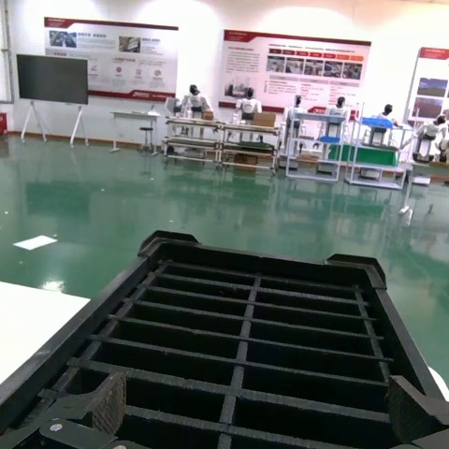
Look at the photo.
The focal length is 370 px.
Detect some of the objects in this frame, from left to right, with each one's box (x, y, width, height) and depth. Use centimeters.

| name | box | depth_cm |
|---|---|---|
| white paper sheet | [14, 236, 43, 15] | 264.6 |
| black display screen | [17, 54, 71, 51] | 614.9 |
| wall poster | [45, 18, 133, 83] | 622.0 |
| metal workbench | [163, 117, 61, 47] | 608.2 |
| wall poster | [220, 30, 151, 82] | 595.1 |
| metal workbench | [220, 123, 60, 49] | 593.7 |
| brown cardboard box | [234, 153, 24, 19] | 605.2 |
| brown cardboard box | [253, 112, 23, 15] | 576.9 |
| metal workbench | [285, 113, 61, 69] | 595.8 |
| metal workbench | [345, 118, 68, 72] | 550.4 |

